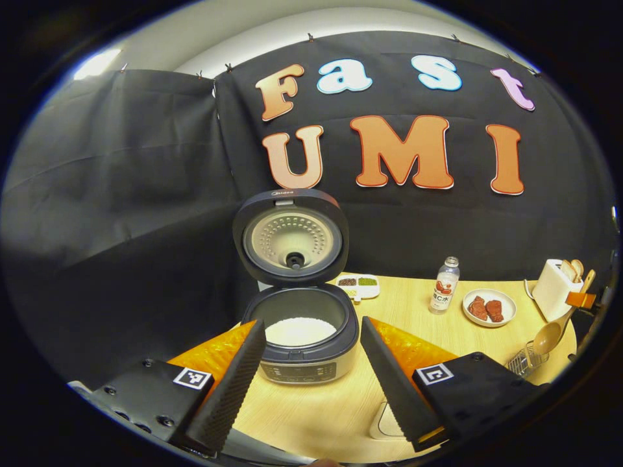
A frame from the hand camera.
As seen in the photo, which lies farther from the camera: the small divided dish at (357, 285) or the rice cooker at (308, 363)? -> the small divided dish
